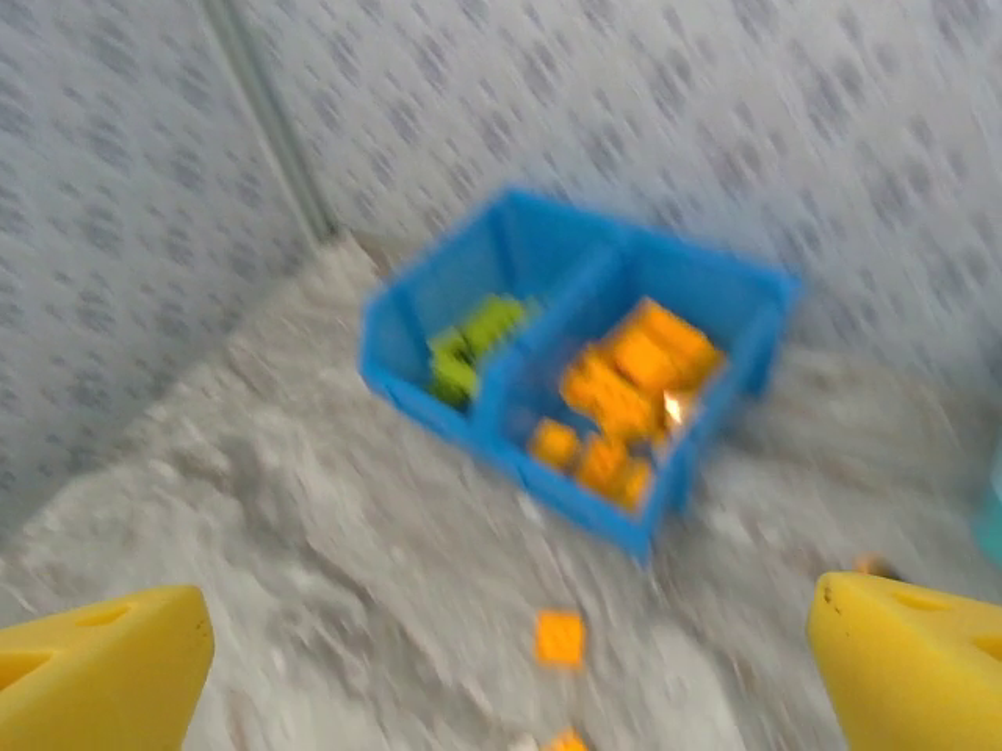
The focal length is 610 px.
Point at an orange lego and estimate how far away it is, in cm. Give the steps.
Position in the image: (558, 626)
Opposite edges: (535, 637), (584, 641)
Size in the image = sqrt((584 - 535)**2 + (641 - 637)**2) = 49 px
Actual size ~ 3.4 cm
Depth = focal length * actual size / size in the image = 610 * 3.4 / 49 = 42.3 cm
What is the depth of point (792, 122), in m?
0.444
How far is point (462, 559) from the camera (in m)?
0.488
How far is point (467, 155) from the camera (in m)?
0.636
